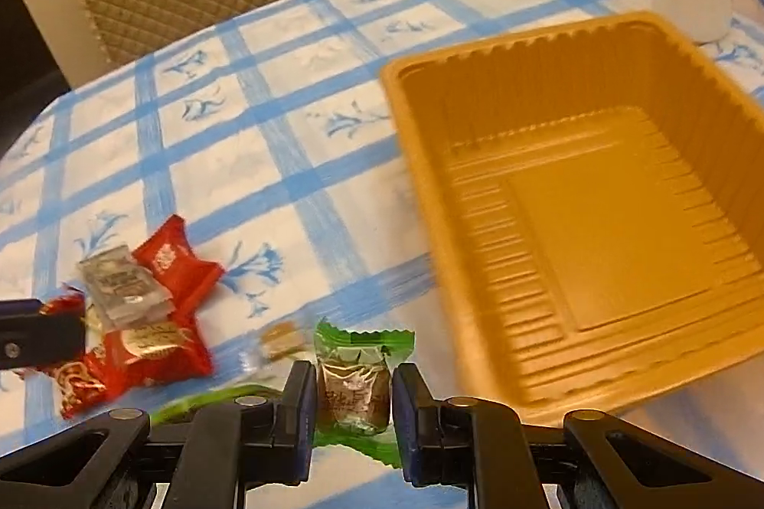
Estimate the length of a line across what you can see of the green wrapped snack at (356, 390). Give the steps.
Physical size ≈ 2.9 cm
Edges: (350, 447), (364, 331)
Apparent size = √((364 − 350)² + (447 − 331)²) = 117 px
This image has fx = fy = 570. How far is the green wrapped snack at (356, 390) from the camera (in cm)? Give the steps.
Distance from the camera = focal length × physical size / apparent size = 570 × 2.9 / 117 = 14.1 cm
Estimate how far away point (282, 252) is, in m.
0.374
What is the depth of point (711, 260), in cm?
28.4
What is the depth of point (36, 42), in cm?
260.8
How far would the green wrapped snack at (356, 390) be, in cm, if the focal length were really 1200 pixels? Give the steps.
Distance from the camera = focal length × physical size / apparent size = 1200 × 2.9 / 117 = 29.7 cm
